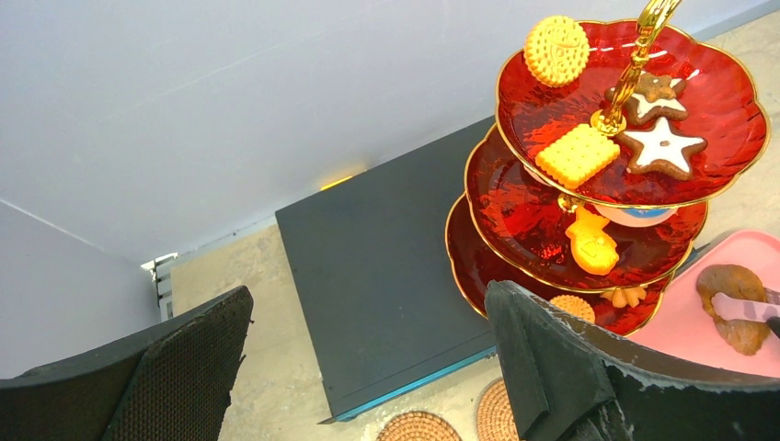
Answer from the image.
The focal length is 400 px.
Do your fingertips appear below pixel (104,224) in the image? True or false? True.
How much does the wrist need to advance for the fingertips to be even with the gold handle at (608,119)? Close to 15 centimetres.
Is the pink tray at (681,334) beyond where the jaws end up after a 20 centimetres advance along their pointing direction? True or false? false
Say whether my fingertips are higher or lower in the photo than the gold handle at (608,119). In the photo, the fingertips appear lower than the gold handle at (608,119).
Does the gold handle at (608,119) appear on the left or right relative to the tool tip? That's right.
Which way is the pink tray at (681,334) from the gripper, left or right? From what I can see, right.
